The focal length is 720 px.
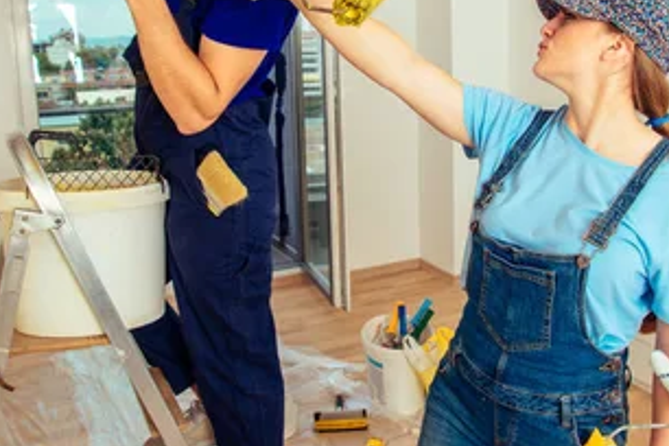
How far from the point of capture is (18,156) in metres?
1.14

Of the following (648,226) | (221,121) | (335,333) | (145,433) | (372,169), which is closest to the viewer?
(648,226)

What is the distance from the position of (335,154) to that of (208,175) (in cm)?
193

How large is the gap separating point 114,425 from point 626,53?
2.01 metres

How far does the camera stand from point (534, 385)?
998 mm

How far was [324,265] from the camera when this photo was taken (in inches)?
140

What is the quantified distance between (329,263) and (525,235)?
2.40m

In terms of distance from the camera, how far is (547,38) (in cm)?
108

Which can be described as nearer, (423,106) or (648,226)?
(648,226)

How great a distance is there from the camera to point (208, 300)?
139cm

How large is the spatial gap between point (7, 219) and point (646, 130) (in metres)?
1.01

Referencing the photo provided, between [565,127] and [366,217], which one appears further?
[366,217]

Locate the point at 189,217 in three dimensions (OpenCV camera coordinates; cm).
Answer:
(-27, -1, 135)

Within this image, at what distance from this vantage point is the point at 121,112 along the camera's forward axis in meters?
3.34

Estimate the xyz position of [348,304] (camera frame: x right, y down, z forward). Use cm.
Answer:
(7, 37, 334)

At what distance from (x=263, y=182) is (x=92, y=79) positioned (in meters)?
2.14

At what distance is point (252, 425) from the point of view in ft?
4.85

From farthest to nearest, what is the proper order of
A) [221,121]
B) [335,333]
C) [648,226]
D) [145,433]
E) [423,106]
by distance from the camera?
1. [335,333]
2. [145,433]
3. [221,121]
4. [423,106]
5. [648,226]

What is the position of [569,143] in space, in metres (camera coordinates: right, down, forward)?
(0.35, -0.12, 1.05)

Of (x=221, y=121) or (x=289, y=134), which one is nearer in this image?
(x=221, y=121)

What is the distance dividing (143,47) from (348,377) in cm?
186

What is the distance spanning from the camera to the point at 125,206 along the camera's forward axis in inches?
48.5

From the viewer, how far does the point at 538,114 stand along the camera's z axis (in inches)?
44.1
